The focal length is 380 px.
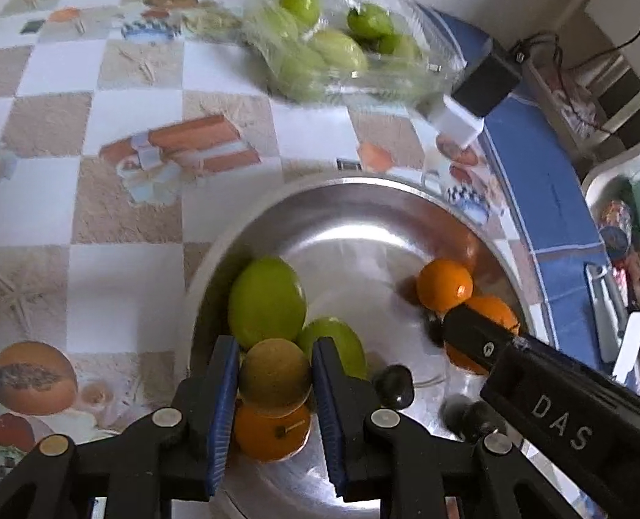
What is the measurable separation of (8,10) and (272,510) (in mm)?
468

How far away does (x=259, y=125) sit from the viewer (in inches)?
10.01

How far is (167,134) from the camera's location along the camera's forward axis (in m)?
0.22

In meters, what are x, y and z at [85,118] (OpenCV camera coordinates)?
(-0.157, -0.096, 0.205)

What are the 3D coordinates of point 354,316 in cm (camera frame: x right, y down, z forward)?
(2.1, 3.4, 22.5)

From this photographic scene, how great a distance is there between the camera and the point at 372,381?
0.687 ft

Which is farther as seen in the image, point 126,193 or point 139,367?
point 126,193

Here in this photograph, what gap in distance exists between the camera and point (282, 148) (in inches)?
9.97

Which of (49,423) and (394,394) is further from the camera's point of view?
(394,394)

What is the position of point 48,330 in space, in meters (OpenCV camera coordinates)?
(-0.140, 0.039, 0.157)

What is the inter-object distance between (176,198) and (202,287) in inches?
2.90

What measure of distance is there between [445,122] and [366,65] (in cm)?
10.0

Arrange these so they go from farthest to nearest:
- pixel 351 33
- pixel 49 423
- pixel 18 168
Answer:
pixel 351 33 > pixel 18 168 > pixel 49 423

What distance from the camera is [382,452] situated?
7.1 centimetres

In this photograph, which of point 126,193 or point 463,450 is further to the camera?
point 126,193

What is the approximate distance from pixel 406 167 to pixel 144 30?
0.819 ft

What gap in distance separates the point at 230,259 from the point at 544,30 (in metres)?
0.71

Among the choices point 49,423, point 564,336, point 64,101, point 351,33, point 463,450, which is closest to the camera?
point 463,450

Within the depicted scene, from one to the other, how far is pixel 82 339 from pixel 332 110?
0.24 m

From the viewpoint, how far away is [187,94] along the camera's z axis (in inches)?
9.50

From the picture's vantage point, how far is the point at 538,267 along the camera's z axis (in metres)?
0.31

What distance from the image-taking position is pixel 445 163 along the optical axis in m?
0.31

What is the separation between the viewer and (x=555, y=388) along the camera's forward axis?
3.15 inches
